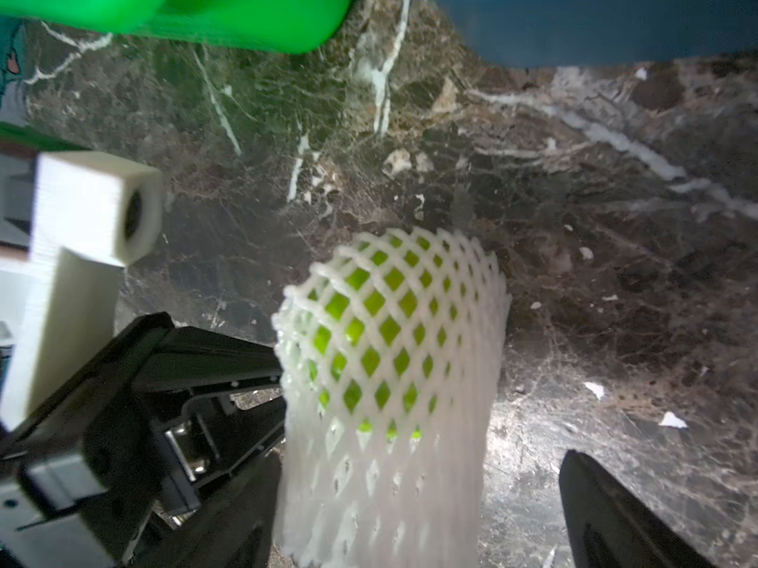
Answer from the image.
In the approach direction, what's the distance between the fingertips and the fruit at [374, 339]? About 16 mm.
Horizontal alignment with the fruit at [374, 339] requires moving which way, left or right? Left for the fruit at [374, 339].
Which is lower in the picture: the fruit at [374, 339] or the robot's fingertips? The robot's fingertips are lower in the picture.
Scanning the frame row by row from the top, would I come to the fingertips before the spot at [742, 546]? Yes.
